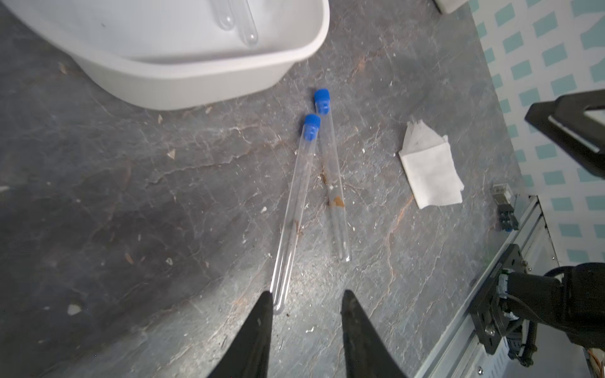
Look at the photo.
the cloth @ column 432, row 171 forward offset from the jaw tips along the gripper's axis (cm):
18.1
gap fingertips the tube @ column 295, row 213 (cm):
9.5
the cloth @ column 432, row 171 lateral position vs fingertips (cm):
16.0 to the right
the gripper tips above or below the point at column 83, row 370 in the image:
above
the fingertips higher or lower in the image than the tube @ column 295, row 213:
lower
